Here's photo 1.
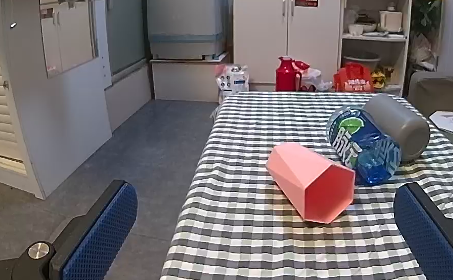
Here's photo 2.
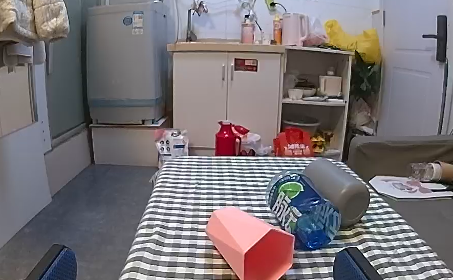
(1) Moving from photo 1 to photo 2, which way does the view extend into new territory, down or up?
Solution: up
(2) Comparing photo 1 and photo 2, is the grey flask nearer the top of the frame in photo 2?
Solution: no
